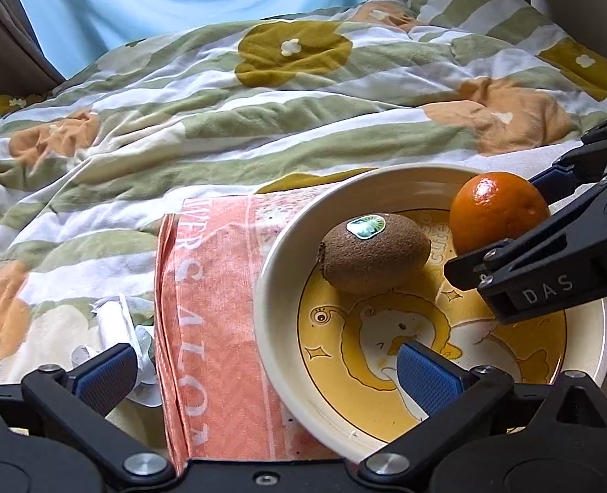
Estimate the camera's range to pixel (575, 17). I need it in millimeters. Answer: 955 millimeters
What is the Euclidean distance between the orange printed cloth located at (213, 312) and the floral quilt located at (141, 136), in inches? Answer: 24.7 inches
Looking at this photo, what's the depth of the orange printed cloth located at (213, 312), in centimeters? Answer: 25.4 centimeters
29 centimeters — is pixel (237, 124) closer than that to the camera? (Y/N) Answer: N
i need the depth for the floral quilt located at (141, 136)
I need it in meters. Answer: 0.757 meters
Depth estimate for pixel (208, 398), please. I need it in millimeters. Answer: 216 millimeters
